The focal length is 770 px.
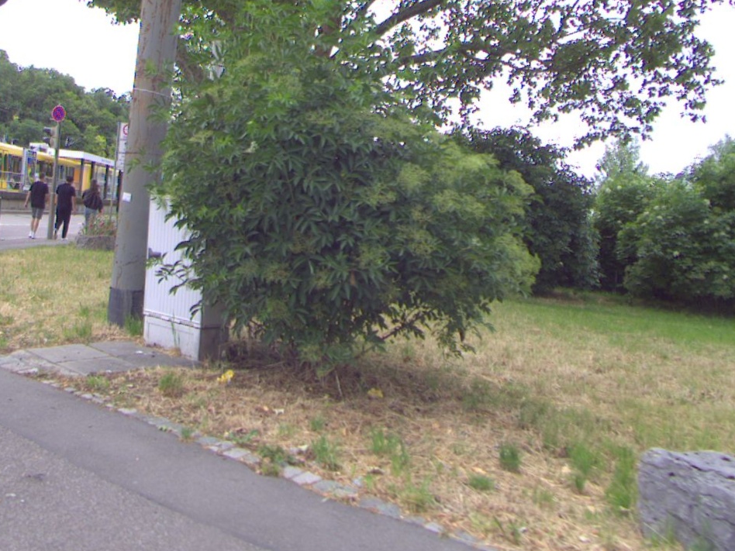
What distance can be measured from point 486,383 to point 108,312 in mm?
3675

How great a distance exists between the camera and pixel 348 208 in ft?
15.9

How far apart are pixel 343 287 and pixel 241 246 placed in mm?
814

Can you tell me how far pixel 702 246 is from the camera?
19.0 meters

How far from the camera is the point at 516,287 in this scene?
5.19 metres

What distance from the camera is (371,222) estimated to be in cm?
501

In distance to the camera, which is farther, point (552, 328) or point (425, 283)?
point (552, 328)

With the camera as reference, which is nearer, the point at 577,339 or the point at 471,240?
the point at 471,240

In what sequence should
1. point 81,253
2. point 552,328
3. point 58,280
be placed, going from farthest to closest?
point 81,253 → point 552,328 → point 58,280

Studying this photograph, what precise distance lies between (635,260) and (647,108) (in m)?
5.13

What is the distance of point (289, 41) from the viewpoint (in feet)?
16.2

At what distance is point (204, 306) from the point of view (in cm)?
576

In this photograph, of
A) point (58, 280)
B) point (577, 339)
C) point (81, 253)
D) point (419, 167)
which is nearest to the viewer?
point (419, 167)

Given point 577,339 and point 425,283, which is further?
point 577,339

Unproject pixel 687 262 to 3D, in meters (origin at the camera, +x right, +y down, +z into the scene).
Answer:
(7.39, -0.34, 19.02)

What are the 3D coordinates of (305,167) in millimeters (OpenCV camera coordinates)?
(-390, -649, 4704)

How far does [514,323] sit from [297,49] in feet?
22.4

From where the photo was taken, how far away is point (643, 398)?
295 inches

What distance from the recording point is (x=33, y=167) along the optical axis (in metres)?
37.6

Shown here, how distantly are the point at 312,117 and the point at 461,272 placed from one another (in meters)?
1.41

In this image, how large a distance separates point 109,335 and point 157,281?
791 mm

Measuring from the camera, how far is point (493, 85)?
2097 cm

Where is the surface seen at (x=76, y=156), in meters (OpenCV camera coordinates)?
(-18.10, -7.12, 45.45)
